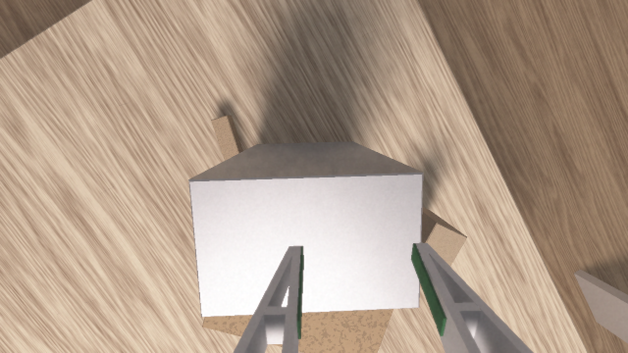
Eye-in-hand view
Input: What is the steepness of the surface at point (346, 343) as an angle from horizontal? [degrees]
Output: 0
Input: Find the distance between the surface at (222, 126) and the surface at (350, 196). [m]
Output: 0.211
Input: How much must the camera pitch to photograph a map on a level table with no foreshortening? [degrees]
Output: 10
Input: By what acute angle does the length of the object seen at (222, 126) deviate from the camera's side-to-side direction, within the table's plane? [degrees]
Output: 74
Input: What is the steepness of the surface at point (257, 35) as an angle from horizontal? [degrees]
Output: 0
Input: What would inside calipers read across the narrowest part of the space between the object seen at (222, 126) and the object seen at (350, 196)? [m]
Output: 0.011
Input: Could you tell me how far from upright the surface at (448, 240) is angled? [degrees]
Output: 90
